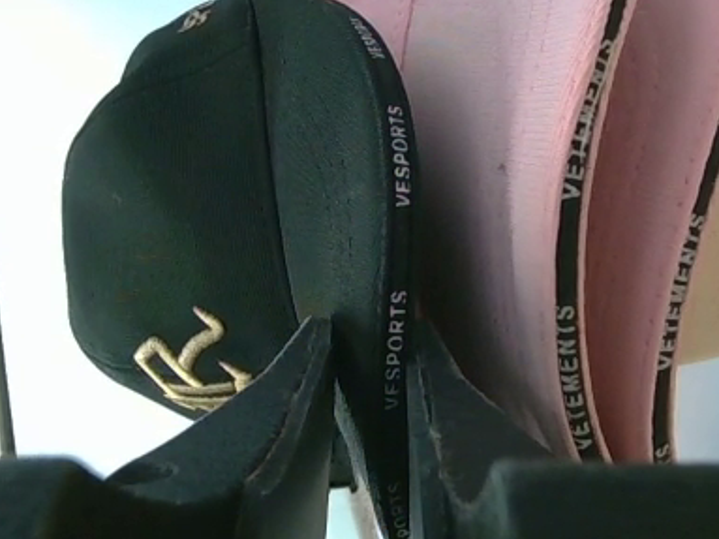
distance from camera to the spot at pixel (635,70) ... 142 mm
distance from camera to the spot at pixel (109,457) ... 986 mm
distance from camera to the spot at pixel (616,284) ... 146 mm
distance from camera to the spot at pixel (597,85) ... 128 mm
distance from camera to the spot at pixel (383,200) ... 134 mm
distance from camera to the spot at pixel (552,6) ... 139 mm
sensor-to-spot at pixel (275,432) distance ... 89 mm
Euclidean the spot at pixel (597,85)–the spot at pixel (109,457) ... 974 mm
